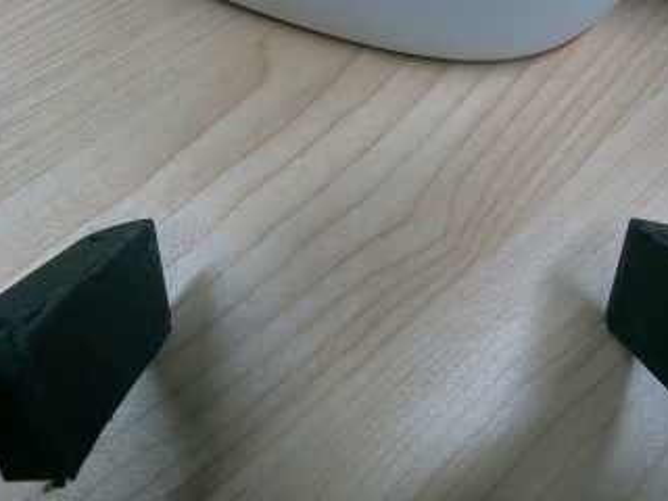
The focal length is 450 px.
In camera coordinates, the spot at (393, 230) has a depth of 10 cm.
The camera's distance to the spot at (639, 193) comes out to 10 cm.
The distance from the camera to the spot at (593, 97) exceeds that to the spot at (61, 301) by 6 cm.
